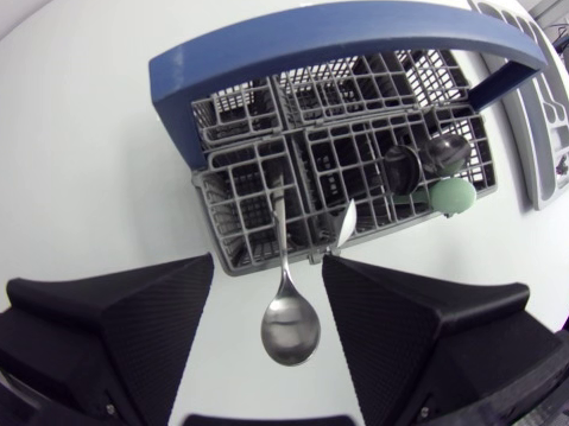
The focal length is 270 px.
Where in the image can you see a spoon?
(290, 325)

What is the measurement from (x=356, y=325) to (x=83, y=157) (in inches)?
13.06

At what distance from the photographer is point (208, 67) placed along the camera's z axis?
60 millimetres

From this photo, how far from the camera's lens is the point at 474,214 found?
0.295m

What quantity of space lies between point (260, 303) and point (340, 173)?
0.174m

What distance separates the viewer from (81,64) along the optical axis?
0.252 m

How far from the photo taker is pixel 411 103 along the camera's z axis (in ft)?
0.533

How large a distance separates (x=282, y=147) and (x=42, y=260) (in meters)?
0.346

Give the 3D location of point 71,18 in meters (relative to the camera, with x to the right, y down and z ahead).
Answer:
(-0.350, -0.317, 0.248)

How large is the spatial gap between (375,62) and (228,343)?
300mm

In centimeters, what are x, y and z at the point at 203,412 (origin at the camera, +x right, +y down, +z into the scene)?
(-9.5, 25.5, 26.0)

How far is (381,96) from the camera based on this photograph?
0.527 ft

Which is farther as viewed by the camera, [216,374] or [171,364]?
[216,374]

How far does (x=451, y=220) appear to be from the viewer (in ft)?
0.956

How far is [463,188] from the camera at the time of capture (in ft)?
0.456

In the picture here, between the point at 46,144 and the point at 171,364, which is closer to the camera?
the point at 171,364

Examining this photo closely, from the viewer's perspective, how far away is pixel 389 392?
0.056 meters
